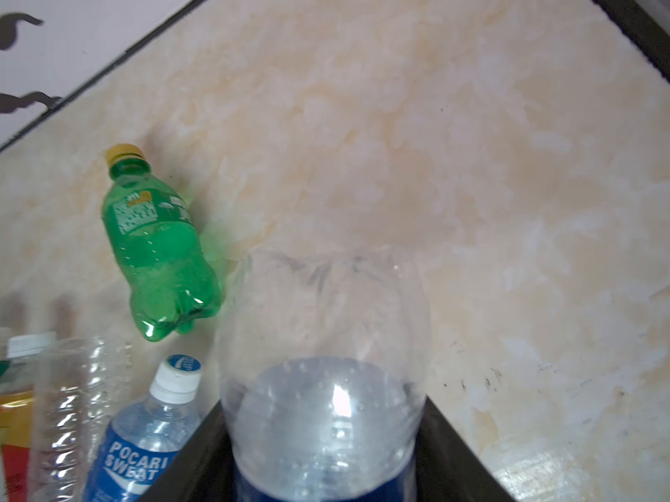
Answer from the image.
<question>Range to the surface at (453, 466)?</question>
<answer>64 mm.</answer>
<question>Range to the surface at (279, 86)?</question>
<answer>256 mm.</answer>
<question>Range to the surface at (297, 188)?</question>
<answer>239 mm.</answer>
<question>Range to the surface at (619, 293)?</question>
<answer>184 mm.</answer>
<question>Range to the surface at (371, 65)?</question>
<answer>239 mm.</answer>
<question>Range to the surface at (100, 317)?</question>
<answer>267 mm.</answer>
